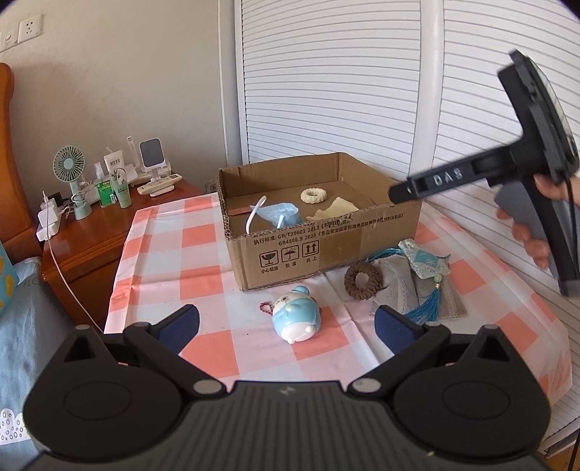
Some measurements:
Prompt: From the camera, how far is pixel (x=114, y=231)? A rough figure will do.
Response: About 0.55 meters.

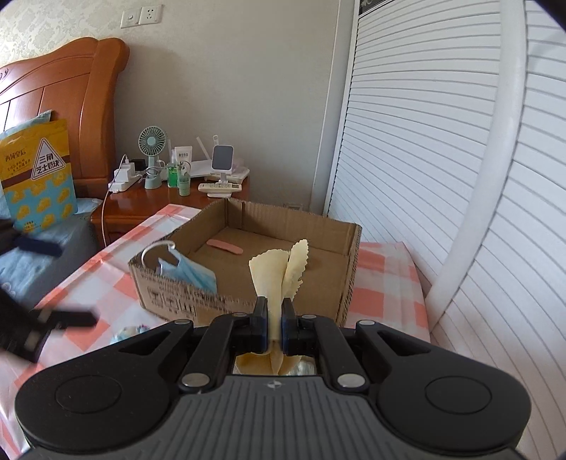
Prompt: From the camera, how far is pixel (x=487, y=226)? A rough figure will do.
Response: About 0.26 meters.

